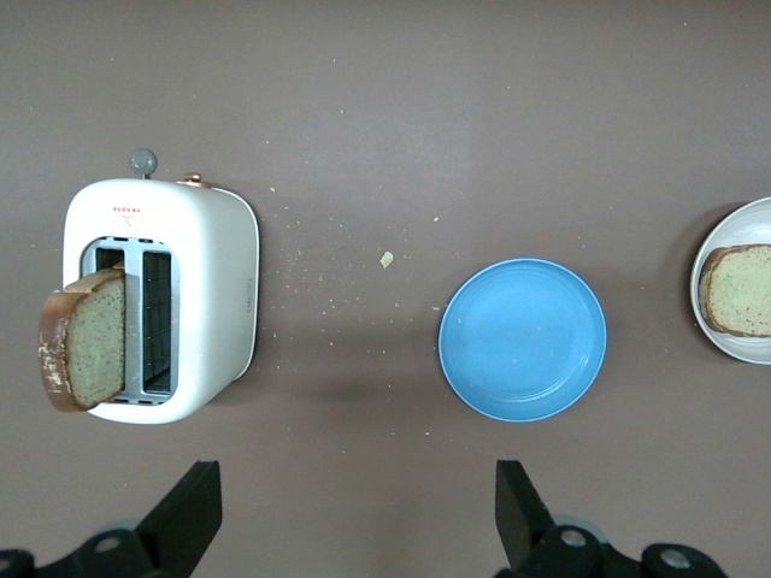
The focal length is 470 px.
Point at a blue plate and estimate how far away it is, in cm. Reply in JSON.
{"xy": [523, 336], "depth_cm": 56.8}
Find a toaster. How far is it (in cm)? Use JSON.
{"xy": [183, 237], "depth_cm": 40.0}
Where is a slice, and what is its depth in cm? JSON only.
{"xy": [81, 349], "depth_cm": 35.7}
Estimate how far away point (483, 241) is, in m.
0.558
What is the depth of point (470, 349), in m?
0.570
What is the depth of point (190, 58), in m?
0.531
